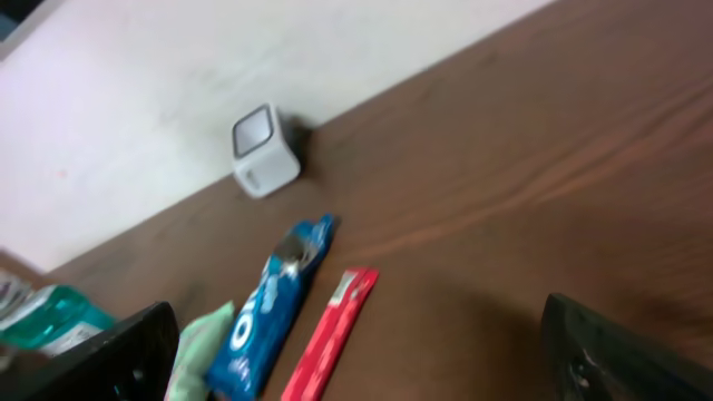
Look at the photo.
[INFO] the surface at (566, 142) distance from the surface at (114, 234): 35.1 inches
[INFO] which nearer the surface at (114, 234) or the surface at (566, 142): The surface at (566, 142)
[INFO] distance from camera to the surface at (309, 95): 23.1 inches
